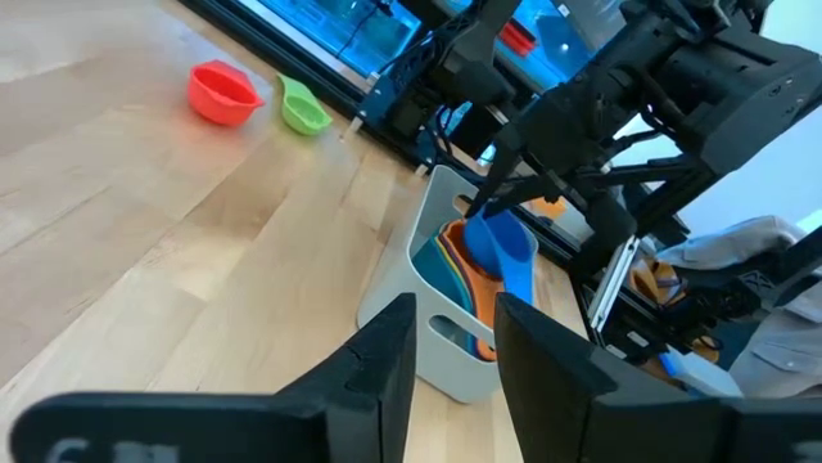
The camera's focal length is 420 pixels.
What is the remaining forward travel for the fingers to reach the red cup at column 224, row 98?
0.284 meters.
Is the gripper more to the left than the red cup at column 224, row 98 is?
No.
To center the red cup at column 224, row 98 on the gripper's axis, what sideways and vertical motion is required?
Left by 0.178 meters / up by 0.045 meters.
